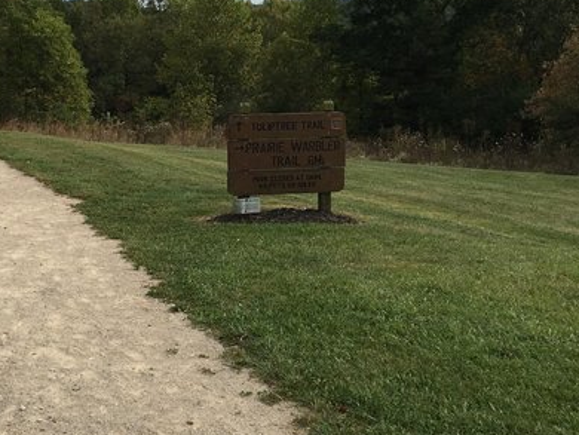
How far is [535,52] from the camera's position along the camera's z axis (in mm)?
45198

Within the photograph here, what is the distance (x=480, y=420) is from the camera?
3.93 m

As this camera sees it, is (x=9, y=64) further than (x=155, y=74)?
No

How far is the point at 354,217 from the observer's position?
9584 millimetres

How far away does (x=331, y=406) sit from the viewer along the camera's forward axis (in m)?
4.10

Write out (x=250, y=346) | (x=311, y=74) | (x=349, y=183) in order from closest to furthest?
(x=250, y=346) → (x=349, y=183) → (x=311, y=74)

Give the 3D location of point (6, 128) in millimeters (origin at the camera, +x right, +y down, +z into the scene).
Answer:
(-8317, -2619, 23292)

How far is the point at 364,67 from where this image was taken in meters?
45.6

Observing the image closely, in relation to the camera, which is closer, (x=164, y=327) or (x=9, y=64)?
(x=164, y=327)

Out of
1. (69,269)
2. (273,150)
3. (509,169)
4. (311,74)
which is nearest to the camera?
(69,269)

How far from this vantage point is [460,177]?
1901 centimetres

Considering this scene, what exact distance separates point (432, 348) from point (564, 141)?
100ft

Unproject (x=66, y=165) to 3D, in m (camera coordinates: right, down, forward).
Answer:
(-3.75, -0.87, 13.41)

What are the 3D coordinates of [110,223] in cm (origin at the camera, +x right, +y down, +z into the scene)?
(-195, 7, 875)

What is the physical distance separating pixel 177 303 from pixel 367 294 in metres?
1.36

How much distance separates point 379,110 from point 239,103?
8967mm

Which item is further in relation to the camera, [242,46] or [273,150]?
[242,46]

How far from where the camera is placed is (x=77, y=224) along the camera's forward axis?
869 centimetres

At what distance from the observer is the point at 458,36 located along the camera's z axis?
148 feet

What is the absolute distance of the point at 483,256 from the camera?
25.4 feet

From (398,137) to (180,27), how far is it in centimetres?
2541

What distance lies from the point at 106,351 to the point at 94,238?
11.1 ft

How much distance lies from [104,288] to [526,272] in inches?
137
